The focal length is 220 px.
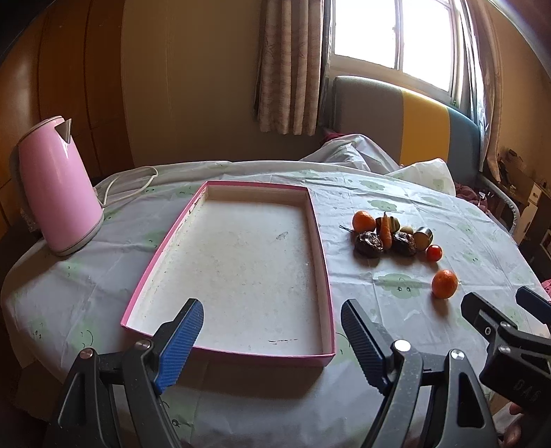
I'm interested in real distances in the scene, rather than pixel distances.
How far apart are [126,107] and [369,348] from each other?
1861 mm

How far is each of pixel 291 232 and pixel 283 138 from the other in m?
1.070

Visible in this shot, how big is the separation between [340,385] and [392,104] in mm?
1252

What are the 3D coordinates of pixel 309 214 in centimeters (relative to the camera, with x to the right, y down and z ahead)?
(5.4, -1.5, 34.5)

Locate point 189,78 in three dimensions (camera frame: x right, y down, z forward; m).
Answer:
(-0.541, -0.954, 1.077)

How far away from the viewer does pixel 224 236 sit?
0.965 ft

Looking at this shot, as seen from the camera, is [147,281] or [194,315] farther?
[147,281]

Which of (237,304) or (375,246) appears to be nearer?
(237,304)

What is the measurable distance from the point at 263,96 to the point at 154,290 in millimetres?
1098

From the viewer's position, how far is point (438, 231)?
1.142 ft

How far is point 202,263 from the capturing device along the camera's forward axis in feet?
0.817

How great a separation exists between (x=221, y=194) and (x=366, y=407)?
14.59 inches

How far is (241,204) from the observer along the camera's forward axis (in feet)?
1.211

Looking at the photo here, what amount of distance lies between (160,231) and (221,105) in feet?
3.824

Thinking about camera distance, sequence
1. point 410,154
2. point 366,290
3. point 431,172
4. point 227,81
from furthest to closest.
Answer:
1. point 227,81
2. point 410,154
3. point 431,172
4. point 366,290

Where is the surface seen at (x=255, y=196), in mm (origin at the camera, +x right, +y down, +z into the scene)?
(-35, -49, 381)

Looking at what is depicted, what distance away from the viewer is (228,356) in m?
0.141

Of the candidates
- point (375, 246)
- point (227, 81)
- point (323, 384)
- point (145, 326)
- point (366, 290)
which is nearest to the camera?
point (323, 384)

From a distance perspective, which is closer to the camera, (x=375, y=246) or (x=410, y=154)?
(x=375, y=246)

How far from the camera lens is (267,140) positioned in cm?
127.1

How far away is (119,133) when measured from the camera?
118.9 centimetres

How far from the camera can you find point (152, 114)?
47.84 inches

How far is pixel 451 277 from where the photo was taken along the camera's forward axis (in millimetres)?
201
